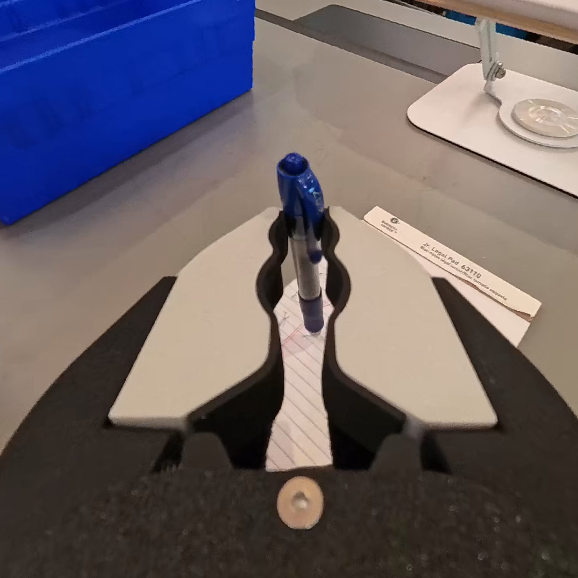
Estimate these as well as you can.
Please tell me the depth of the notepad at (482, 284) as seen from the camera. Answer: The depth is 241 millimeters.
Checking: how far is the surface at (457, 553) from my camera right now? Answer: 49 millimeters, roughly.
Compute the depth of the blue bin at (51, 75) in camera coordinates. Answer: Roughly 236 millimeters.
